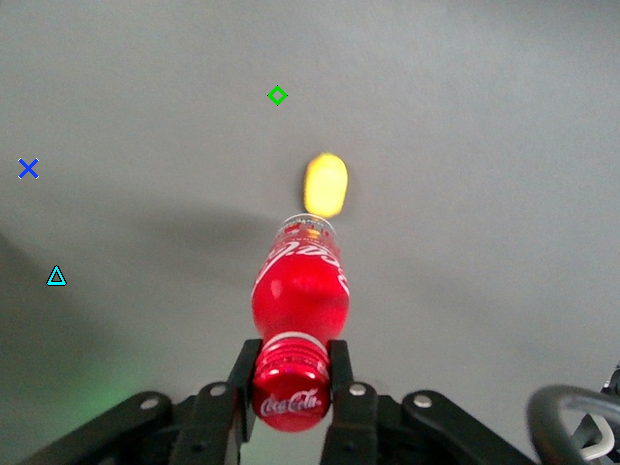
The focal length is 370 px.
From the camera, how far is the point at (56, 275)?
51.6 centimeters.

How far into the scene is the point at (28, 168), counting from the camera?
47.2 centimeters.

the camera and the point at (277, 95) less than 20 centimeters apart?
No.

